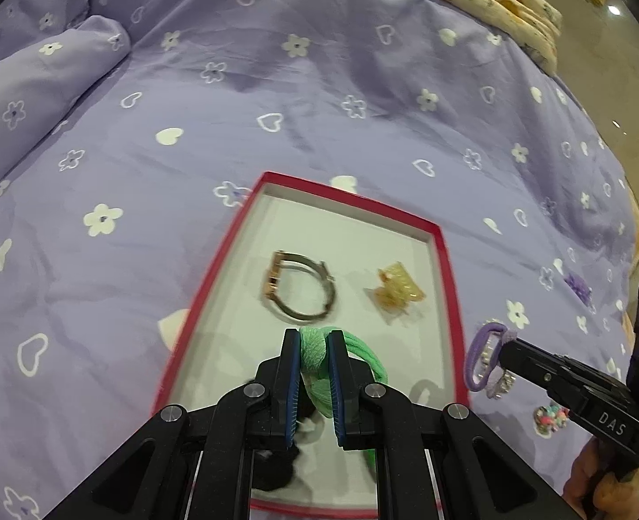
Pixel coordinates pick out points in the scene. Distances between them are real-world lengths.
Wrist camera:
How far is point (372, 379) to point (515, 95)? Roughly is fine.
Just about 625 mm.
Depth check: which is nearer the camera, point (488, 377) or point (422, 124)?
Point (488, 377), it seems.
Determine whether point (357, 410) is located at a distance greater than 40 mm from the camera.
yes
